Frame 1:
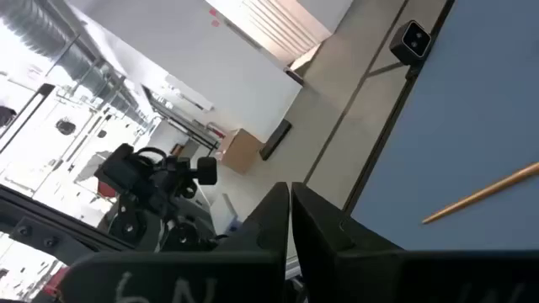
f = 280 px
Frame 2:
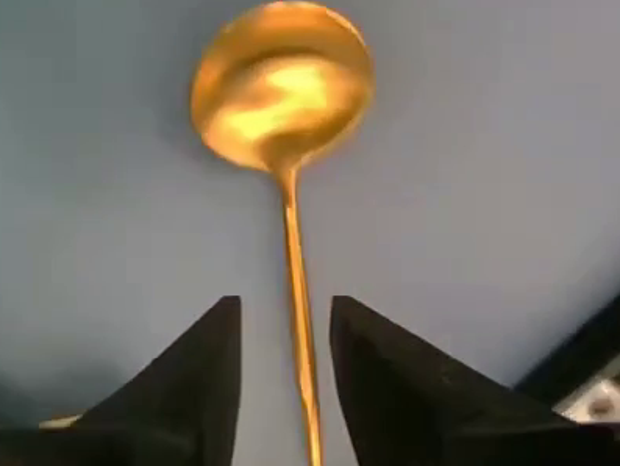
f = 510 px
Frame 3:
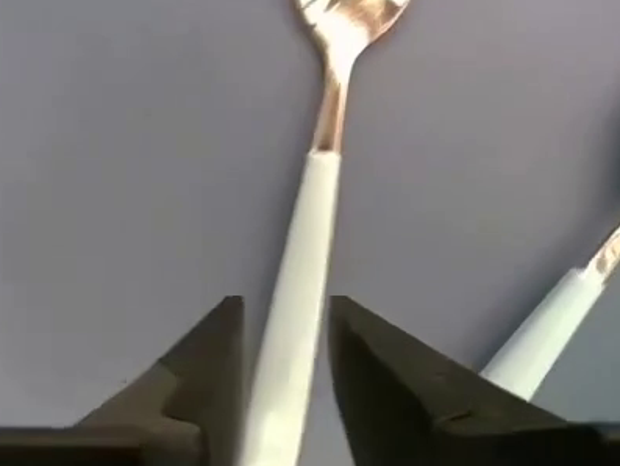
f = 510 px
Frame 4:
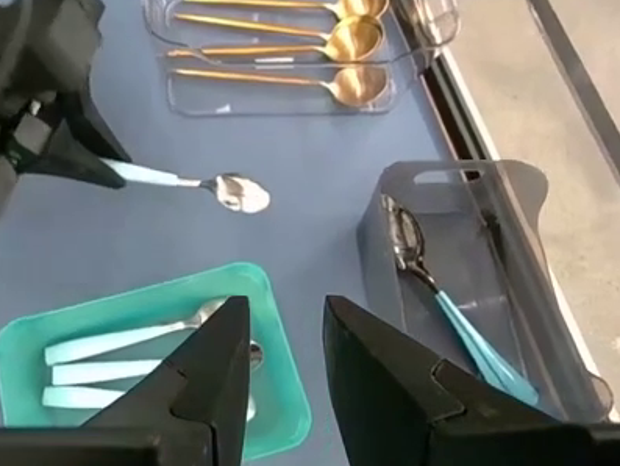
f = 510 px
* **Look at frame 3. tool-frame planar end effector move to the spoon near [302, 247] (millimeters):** 3 to the right, 7 up
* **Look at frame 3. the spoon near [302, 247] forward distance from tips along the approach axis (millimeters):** 26
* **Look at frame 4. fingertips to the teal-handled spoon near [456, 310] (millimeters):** 342
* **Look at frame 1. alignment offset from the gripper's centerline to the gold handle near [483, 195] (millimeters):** 171 to the right, 61 down
